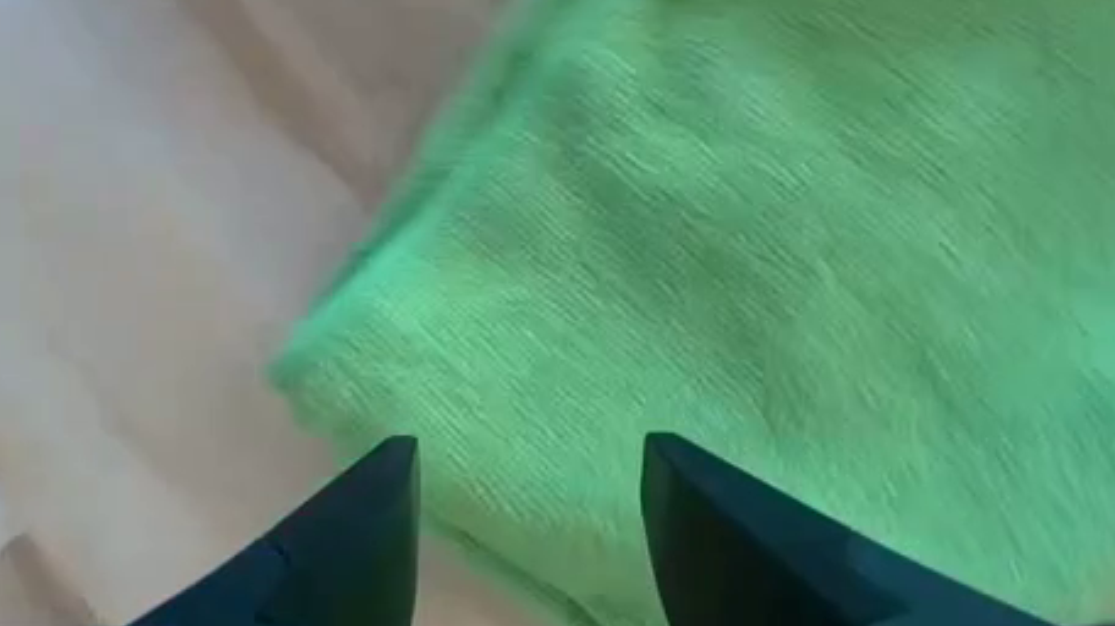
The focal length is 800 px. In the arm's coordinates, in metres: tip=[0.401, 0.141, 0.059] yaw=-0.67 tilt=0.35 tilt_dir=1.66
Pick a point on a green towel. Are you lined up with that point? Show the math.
Green towel: at (805, 223)
Where the gripper would land: (578, 387)
Offset right in the picture: about 0.045 m
Offset up in the picture: about 0.035 m
Picture right, in the arm's axes = (cos(yaw), sin(yaw)) = (cos(-0.67), sin(-0.67)) = (0.784, -0.621)
Picture up, in the arm's axes = (-sin(yaw), cos(yaw)) = (0.621, 0.784)
Move = offset right * picture right + offset up * picture up = 0.045 * (0.784, -0.621) + 0.035 * (0.621, 0.784) = (0.057, -0.001) m
Goal = tip + move = (0.401, 0.141) + (0.057, -0.001) = (0.458, 0.140) m
Length of the move = sqrt(0.057^2 + (-0.001)^2) = 0.057 m
Lined up (within 0.02 m)? 0.057 >= 0.02, so no
